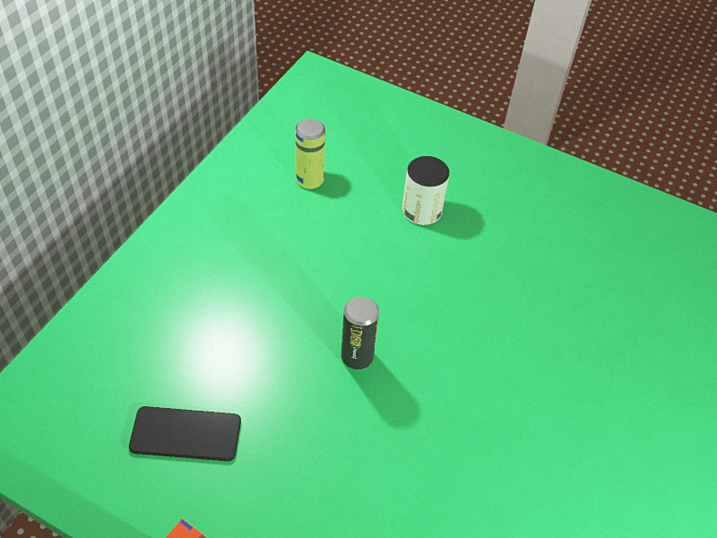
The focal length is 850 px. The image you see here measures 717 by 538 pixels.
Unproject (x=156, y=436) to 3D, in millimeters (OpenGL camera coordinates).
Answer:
(-299, -247, -1259)

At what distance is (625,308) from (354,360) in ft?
1.589

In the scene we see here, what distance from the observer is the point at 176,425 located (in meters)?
1.272

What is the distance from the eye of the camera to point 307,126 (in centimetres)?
149.6

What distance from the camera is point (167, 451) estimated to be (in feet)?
4.086

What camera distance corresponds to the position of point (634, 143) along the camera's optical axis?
2.648 metres

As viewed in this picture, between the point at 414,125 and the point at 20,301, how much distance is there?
818mm

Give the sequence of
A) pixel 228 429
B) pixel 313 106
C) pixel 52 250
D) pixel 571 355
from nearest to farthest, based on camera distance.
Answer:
pixel 228 429
pixel 571 355
pixel 52 250
pixel 313 106

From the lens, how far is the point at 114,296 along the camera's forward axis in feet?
4.653

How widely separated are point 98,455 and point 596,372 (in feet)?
2.566

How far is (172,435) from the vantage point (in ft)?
4.139

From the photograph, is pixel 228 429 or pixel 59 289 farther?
pixel 59 289

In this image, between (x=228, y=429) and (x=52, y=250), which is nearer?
(x=228, y=429)

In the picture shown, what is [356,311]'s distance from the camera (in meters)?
1.261

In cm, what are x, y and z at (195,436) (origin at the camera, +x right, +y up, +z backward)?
(-24.1, -24.8, -126.3)

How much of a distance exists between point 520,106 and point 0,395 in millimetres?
1709

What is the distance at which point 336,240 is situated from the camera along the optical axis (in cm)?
151.5

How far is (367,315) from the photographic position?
1.258 meters

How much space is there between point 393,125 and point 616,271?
52.4 cm

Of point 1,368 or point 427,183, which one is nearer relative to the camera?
point 427,183

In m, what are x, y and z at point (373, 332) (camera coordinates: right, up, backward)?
(0.022, -0.095, -1.280)

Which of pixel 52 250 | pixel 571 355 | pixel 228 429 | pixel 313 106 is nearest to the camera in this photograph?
pixel 228 429

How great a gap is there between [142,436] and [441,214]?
0.654m
